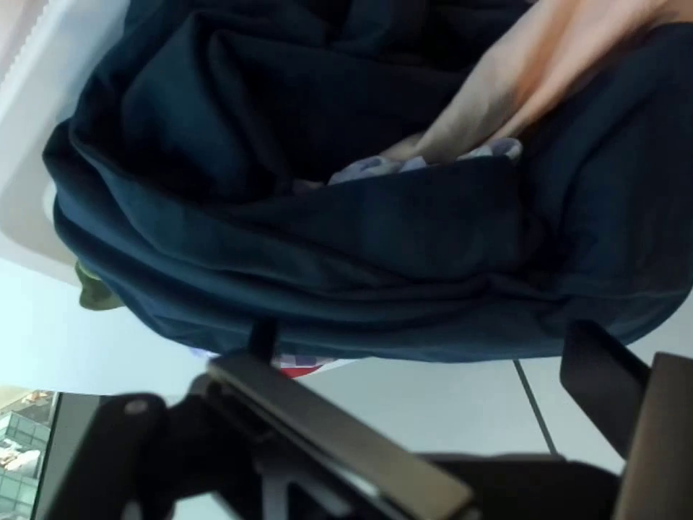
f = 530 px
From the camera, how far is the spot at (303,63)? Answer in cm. 20.0
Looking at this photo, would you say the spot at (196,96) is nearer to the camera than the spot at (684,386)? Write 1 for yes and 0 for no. 0
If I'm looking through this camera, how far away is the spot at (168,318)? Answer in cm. 27.3
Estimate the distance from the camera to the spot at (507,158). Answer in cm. 22.5
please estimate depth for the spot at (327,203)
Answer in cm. 20.6
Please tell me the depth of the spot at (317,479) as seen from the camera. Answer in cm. 8.3
